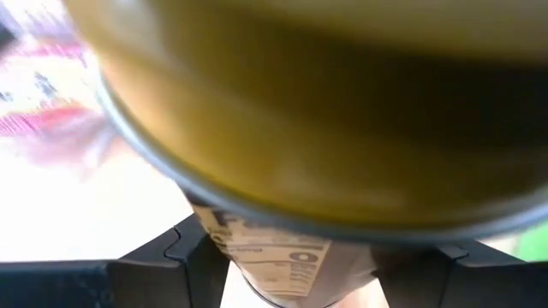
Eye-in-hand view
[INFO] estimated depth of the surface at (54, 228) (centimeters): 17.2
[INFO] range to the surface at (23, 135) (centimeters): 16.8
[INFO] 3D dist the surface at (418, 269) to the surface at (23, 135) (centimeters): 21.9
